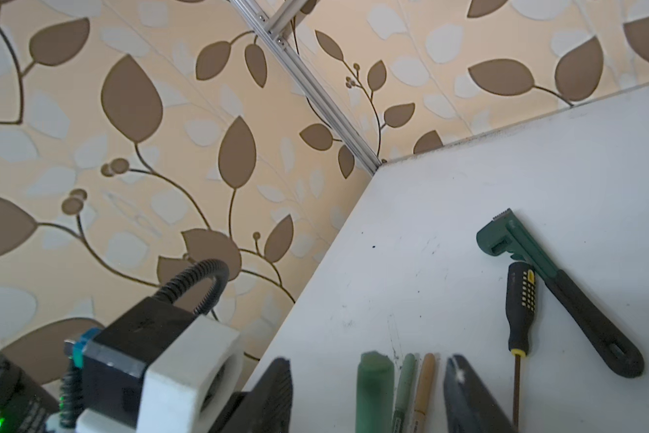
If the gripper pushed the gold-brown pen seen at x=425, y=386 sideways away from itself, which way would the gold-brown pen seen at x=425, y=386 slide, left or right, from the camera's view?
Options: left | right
right
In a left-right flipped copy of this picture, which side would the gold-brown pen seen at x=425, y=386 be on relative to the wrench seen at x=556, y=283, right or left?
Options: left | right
right
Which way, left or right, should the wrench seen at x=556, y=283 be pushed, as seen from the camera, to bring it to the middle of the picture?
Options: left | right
left
